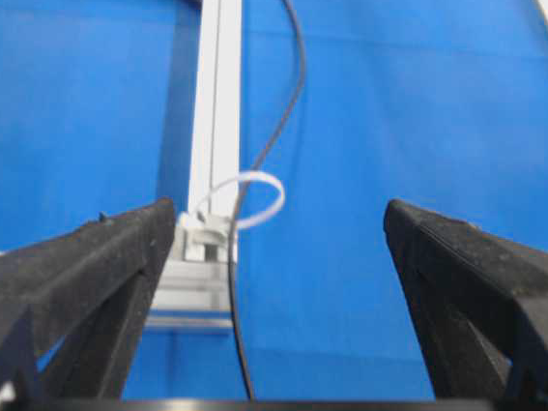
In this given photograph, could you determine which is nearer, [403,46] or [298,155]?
[298,155]

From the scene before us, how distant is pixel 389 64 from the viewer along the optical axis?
511mm

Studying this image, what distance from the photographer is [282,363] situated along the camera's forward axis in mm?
342

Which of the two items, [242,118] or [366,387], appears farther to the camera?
[242,118]

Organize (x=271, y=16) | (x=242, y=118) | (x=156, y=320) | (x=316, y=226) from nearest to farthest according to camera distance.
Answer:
1. (x=156, y=320)
2. (x=316, y=226)
3. (x=242, y=118)
4. (x=271, y=16)

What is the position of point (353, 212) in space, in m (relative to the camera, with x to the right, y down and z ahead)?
(0.053, 0.005, 0.412)

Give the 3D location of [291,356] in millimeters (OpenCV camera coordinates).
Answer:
(10, 84, 345)

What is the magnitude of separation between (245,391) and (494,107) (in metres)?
0.31

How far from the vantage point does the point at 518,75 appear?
1.728 feet

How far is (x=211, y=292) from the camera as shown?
332 millimetres

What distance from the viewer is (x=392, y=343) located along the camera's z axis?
0.36 metres

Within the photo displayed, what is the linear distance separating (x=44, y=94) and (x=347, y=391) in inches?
11.33

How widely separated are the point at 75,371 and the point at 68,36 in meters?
0.41

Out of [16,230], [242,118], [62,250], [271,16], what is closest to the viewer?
[62,250]

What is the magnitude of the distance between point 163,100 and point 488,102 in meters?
0.26

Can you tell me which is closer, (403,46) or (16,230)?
(16,230)

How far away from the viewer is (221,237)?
13.67 inches

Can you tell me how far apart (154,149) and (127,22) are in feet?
0.45

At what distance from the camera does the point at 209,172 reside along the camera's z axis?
0.38 metres

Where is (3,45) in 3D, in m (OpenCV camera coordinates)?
(-0.203, -0.120, 0.457)

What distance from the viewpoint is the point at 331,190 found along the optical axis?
0.42 metres

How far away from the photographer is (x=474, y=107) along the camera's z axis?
49.3cm

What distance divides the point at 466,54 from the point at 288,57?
0.16 meters
